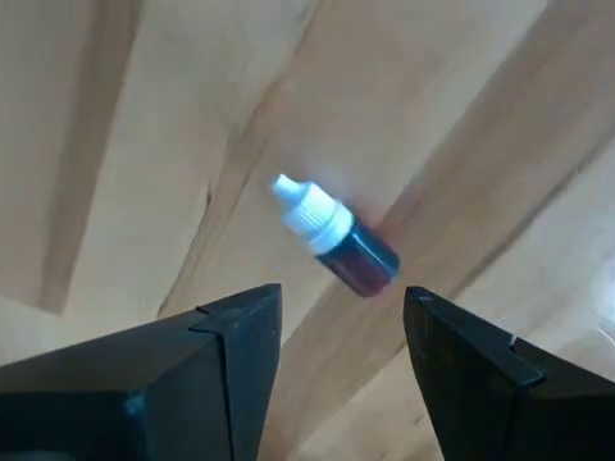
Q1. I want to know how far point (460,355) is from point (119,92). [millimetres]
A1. roughly 111 millimetres

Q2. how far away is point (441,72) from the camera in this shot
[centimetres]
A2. It's roughly 11.1 centimetres from the lens.

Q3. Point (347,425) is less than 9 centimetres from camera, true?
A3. No

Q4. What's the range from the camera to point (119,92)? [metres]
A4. Approximately 0.118 metres.

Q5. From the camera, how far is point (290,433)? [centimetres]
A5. It's about 21.7 centimetres away.

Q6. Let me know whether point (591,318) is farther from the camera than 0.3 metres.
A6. No

